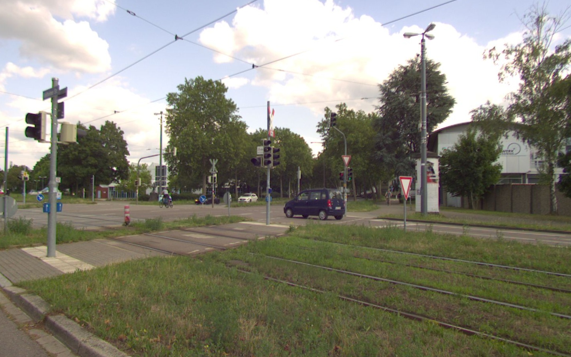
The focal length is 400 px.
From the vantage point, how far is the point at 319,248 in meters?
10.1

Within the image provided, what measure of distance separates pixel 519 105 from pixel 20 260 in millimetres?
30339

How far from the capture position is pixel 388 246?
1070 centimetres

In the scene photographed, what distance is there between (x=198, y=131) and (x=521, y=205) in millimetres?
37407

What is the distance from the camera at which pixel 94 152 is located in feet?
195

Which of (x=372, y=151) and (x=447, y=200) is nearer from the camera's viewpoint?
(x=447, y=200)

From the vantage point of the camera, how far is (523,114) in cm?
2857

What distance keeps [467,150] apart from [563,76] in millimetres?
10706

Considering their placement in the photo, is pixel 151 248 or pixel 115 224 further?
pixel 115 224

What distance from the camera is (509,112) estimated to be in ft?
95.9

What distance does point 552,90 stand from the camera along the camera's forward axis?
2673 cm

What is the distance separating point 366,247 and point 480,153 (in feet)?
94.8

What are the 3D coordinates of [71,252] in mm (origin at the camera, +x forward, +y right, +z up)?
(8628, -4856, -1624)

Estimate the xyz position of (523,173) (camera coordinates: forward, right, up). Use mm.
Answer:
(47515, 26850, 531)

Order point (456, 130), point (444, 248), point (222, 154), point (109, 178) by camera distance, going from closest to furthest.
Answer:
point (444, 248) → point (456, 130) → point (222, 154) → point (109, 178)

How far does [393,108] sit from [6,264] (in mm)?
47273

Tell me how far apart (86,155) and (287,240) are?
185 ft

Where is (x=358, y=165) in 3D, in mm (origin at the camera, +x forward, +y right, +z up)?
(50839, 9092, 1535)

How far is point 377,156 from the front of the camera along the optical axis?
5115 centimetres

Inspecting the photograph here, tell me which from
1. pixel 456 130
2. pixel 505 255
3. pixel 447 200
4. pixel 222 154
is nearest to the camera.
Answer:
pixel 505 255

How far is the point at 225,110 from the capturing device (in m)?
56.6

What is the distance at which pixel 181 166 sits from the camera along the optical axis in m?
56.7
